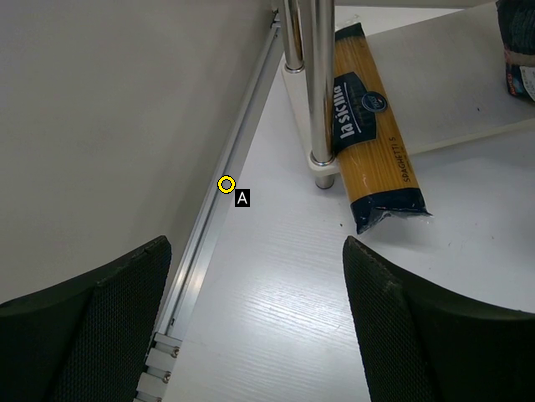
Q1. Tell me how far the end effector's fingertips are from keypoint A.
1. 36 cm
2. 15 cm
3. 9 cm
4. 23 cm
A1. 1.

